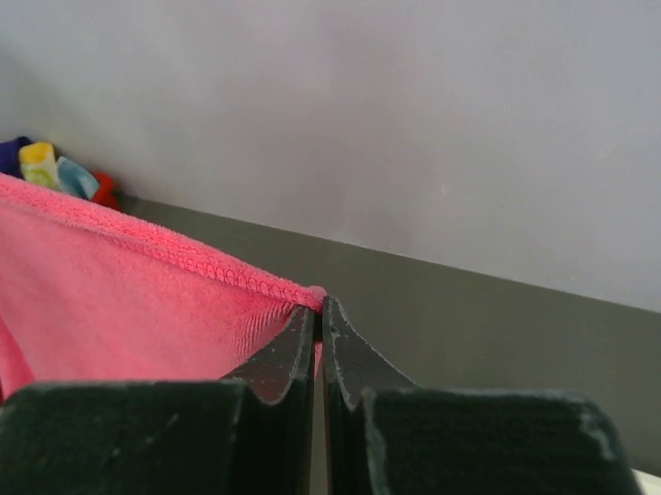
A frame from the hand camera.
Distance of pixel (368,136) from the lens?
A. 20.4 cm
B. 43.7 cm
B
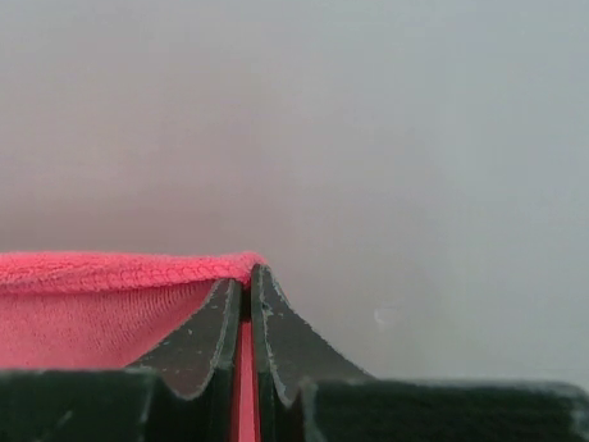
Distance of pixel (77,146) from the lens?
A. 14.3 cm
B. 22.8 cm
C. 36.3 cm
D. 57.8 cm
B
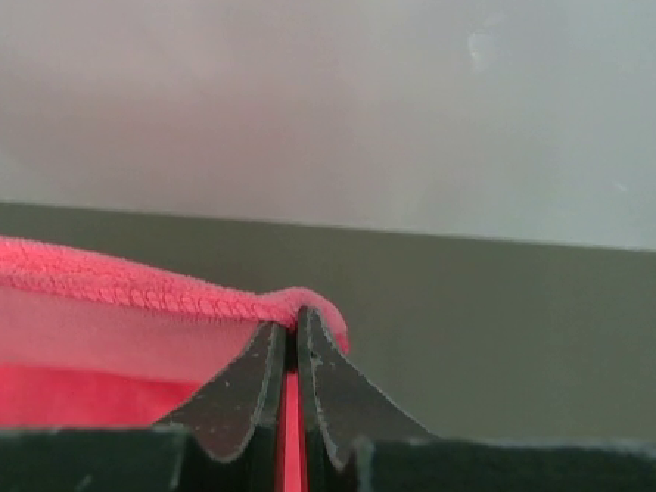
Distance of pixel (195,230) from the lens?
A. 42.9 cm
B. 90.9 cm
A
